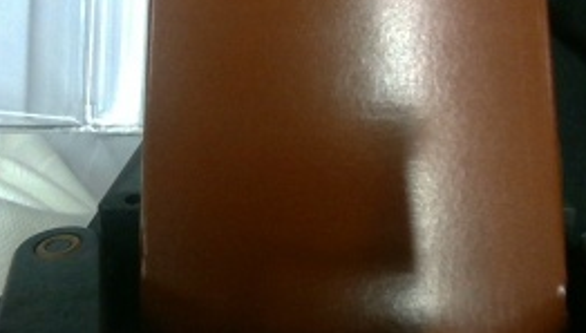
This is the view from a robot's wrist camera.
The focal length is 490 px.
The camera is separated from the point at <520, 130> by 0.07 m.
The estimated depth of the point at <231, 282> from the camera is 0.07 m.
The image puts the point at <390, 81> at a depth of 0.07 m.
From the lens, the point at <168, 204> is about 0.07 m away.
In camera coordinates, the point at <271, 284> has a depth of 0.07 m.
From the lens, the point at <553, 18> is about 0.29 m away.
Measured from the camera, the point at <517, 240> is 0.07 m away.
